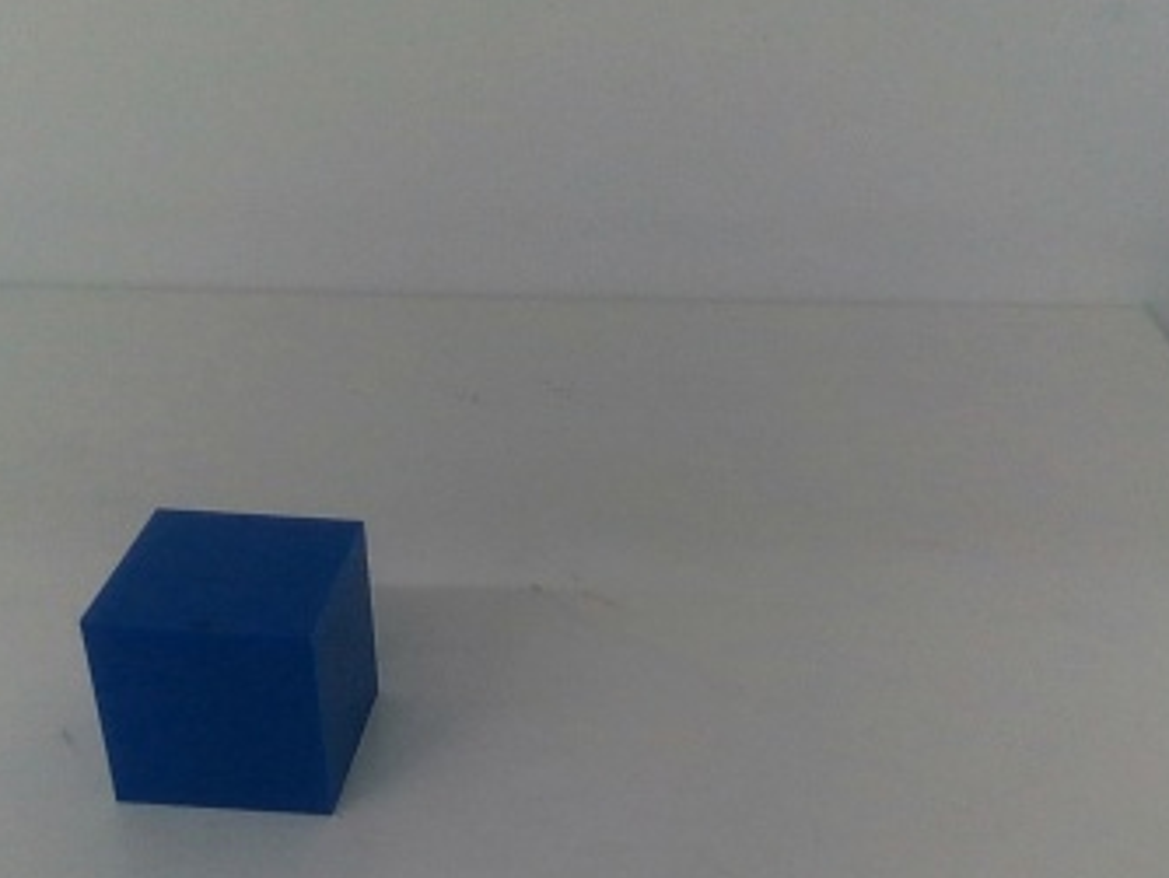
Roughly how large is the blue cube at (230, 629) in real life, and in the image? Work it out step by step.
Physical span ≈ 6.8 cm
Opposite edges: (220, 805), (237, 515)
Span in the image = √((237 − 220)² + (805 − 515)²) = 290 px
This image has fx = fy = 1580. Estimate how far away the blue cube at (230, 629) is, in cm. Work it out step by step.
Distance = focal length × physical span / span in the image = 1580 × 6.8 / 290 = 37.0 cm
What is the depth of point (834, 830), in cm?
36.1
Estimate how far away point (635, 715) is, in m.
0.397
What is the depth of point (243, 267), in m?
0.638
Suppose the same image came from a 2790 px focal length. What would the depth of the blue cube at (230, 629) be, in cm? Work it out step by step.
Distance = focal length × physical span / span in the image = 2790 × 6.8 / 290 = 65.4 cm
